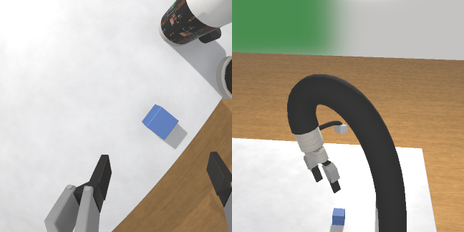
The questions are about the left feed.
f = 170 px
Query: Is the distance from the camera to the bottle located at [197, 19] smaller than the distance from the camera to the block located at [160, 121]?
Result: yes
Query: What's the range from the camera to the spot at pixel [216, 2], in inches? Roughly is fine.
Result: It's roughly 4 in from the lens.
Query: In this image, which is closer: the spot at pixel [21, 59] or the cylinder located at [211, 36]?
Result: The cylinder located at [211, 36], it seems.
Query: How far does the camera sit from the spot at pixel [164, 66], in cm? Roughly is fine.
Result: It's 25 cm away.
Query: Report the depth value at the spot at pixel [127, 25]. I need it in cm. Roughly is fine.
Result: Close to 24 cm.
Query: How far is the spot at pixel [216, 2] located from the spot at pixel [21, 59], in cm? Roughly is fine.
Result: roughly 28 cm
